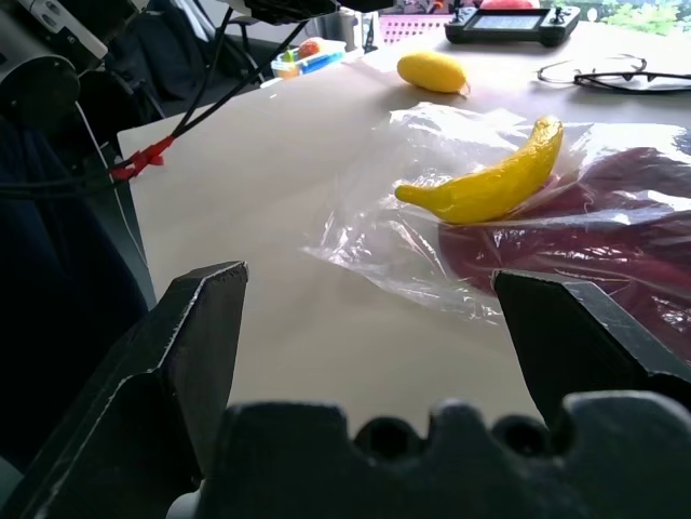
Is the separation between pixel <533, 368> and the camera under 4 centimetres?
No.
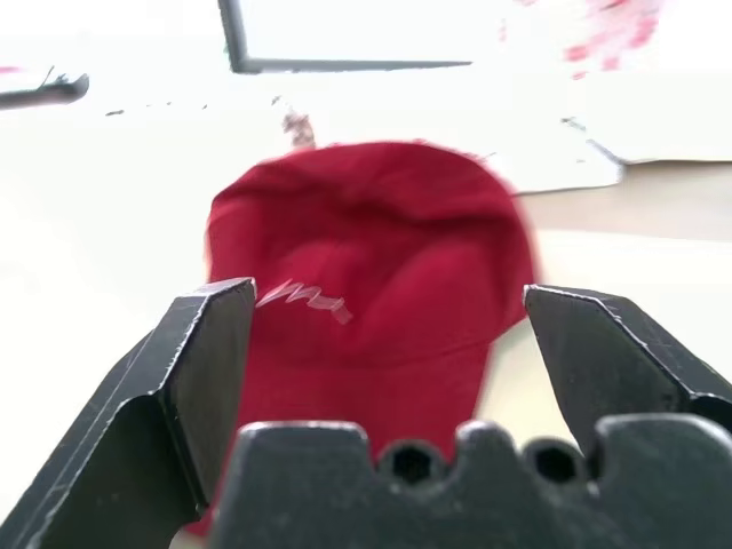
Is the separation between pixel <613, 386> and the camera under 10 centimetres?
Yes.
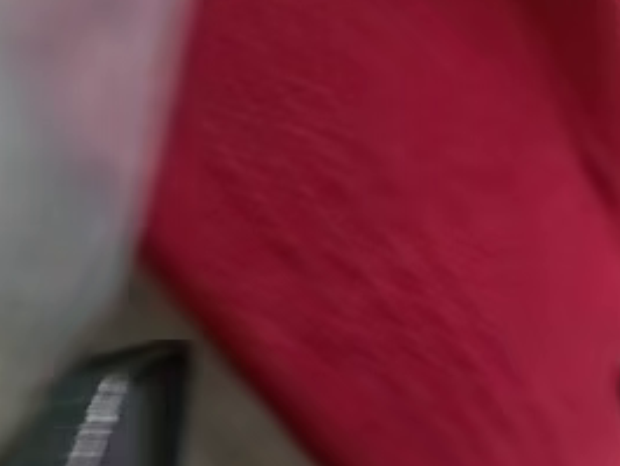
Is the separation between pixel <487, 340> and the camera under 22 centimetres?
Yes.
